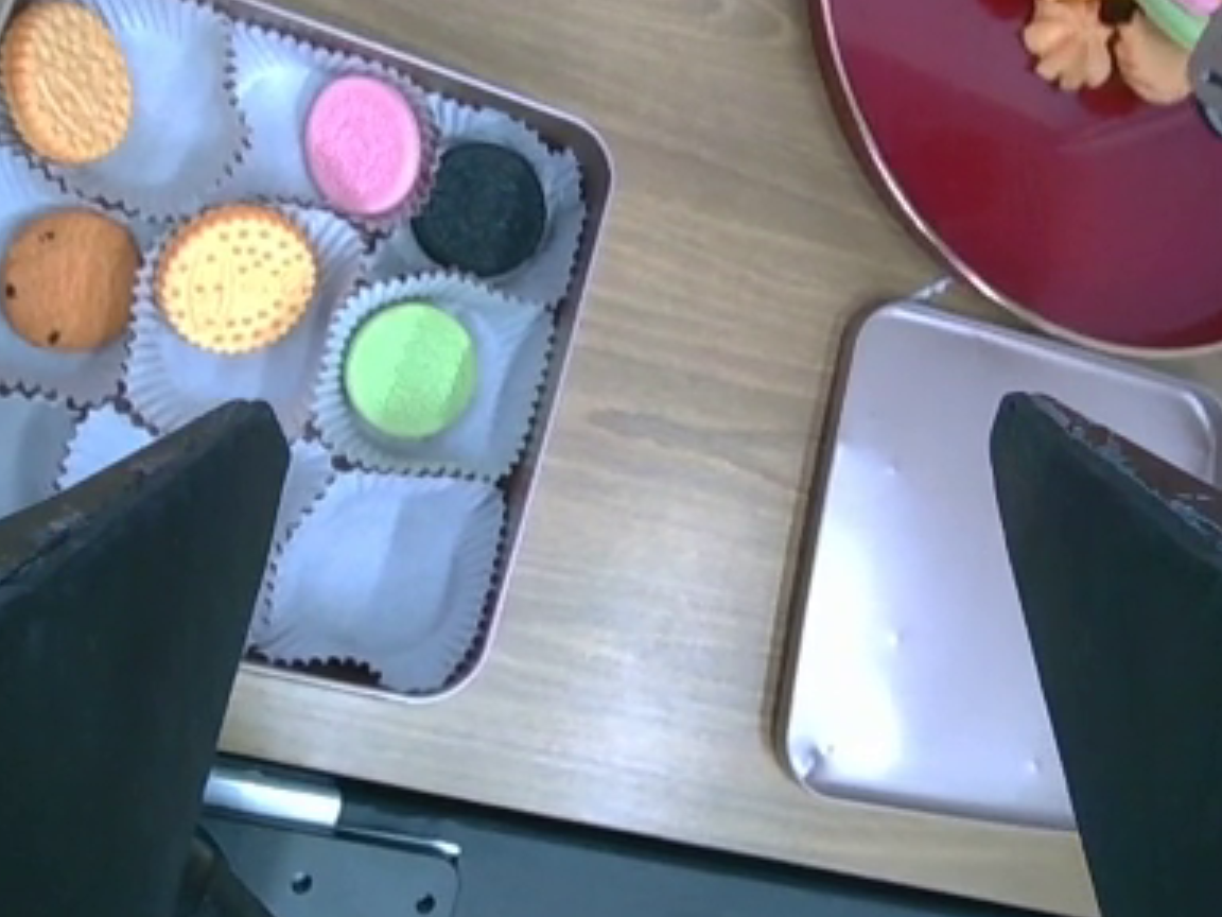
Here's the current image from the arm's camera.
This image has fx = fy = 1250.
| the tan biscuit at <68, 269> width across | 39 mm |
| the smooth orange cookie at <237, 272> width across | 47 mm |
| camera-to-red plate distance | 529 mm |
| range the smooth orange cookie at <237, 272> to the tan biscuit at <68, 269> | 51 mm |
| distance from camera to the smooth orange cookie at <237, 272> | 377 mm |
